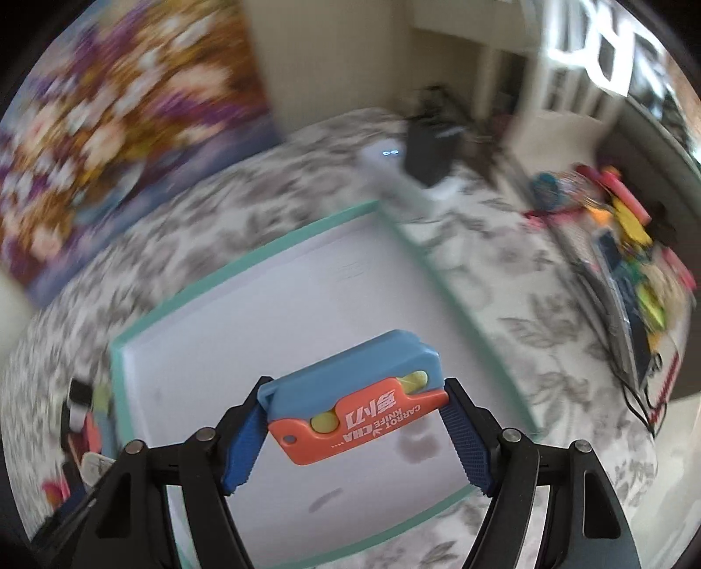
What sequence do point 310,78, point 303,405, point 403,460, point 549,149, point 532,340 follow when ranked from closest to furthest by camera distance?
point 303,405, point 403,460, point 532,340, point 549,149, point 310,78

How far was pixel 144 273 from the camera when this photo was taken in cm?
25.4

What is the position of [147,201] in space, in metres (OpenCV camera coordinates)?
(-0.314, -0.162, 0.292)

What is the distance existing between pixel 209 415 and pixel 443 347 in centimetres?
19.4

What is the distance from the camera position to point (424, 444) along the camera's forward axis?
0.167m

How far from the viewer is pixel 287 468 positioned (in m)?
0.164

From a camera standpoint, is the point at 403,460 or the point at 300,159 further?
the point at 300,159

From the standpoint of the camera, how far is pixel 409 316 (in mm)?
209

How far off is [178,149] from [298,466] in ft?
1.336

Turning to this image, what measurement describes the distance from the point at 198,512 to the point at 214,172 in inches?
16.35

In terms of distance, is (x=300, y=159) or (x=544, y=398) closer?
(x=544, y=398)

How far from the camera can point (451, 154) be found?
0.690 feet

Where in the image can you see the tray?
(246, 258)

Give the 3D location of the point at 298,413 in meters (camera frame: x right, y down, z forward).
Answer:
(-0.020, 0.037, 0.087)

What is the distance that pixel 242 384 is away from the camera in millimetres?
192

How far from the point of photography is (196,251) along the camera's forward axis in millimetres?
258

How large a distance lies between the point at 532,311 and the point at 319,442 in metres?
0.214

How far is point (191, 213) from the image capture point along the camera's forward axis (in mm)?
289
